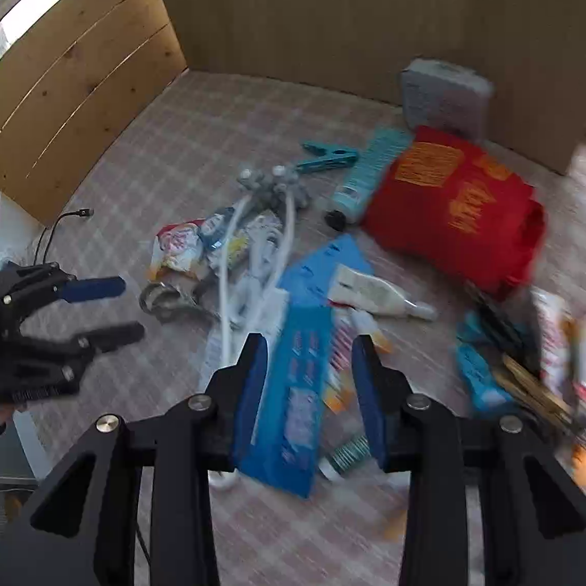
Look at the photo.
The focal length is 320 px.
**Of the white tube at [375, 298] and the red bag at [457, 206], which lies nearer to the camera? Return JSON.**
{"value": "red bag"}

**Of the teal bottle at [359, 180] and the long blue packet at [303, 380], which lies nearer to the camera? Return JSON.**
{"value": "long blue packet"}

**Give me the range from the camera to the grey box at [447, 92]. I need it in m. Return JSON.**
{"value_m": 0.19}

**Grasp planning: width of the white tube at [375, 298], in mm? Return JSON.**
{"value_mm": 22}

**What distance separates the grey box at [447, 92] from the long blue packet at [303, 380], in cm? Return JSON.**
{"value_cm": 22}

